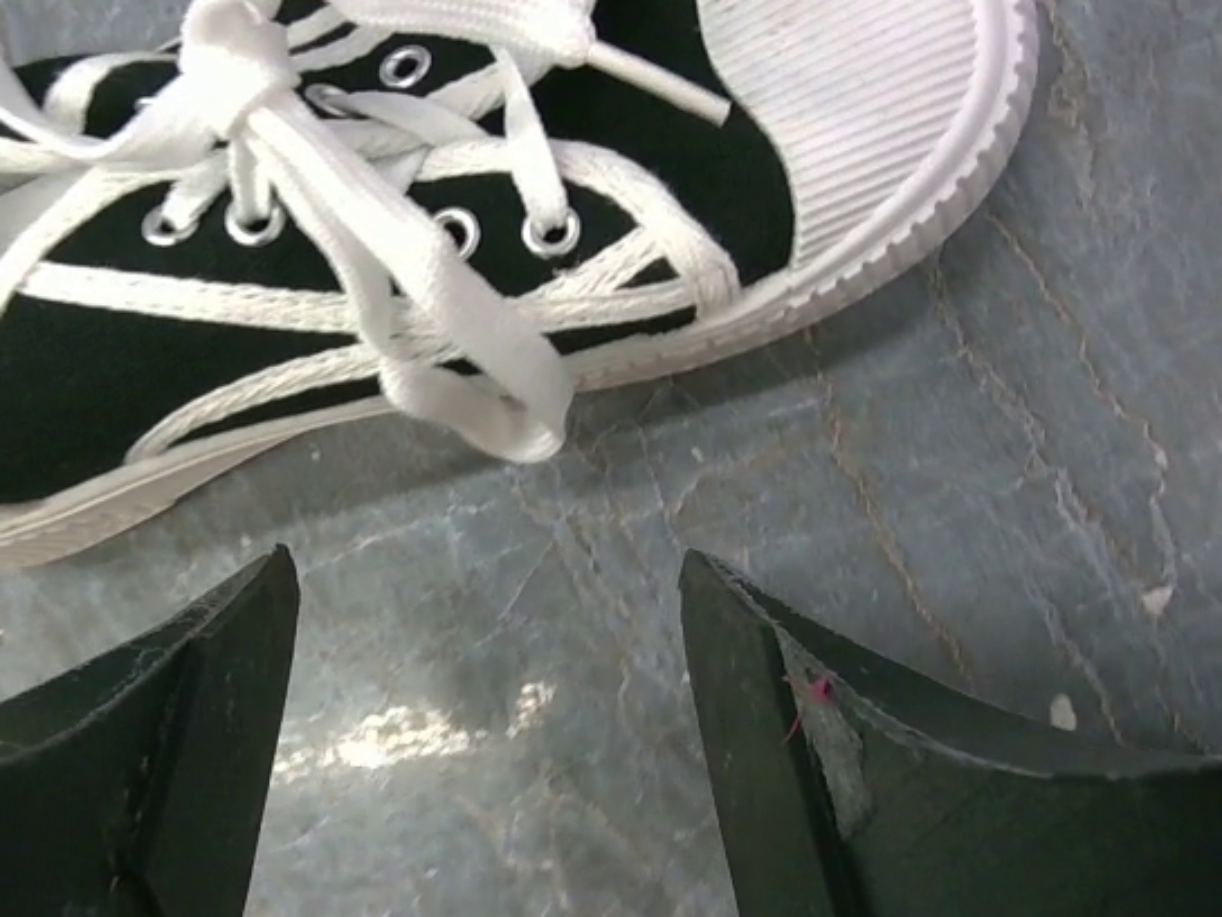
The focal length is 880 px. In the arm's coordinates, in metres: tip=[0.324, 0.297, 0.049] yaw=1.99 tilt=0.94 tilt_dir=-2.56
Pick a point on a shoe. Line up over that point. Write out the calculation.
Shoe: at (585, 167)
Where the gripper would land: (524, 571)
Offset right in the picture ≈ 0.019 m
Offset up in the picture ≈ 0.065 m
Picture right, in the arm's axes = (cos(yaw), sin(yaw)) = (cos(1.99), sin(1.99)) = (-0.407, 0.913)
Picture up, in the arm's axes = (-sin(yaw), cos(yaw)) = (-0.913, -0.407)
Move = offset right * picture right + offset up * picture up = 0.019 * (-0.407, 0.913) + 0.065 * (-0.913, -0.407) = (-0.067, -0.009) m
Goal = tip + move = (0.324, 0.297) + (-0.067, -0.009) = (0.257, 0.288) m
Length of the move = sqrt((-0.067)^2 + (-0.009)^2) = 0.068 m
Already lined up (within 0.02 m)? 0.068 >= 0.02, so no
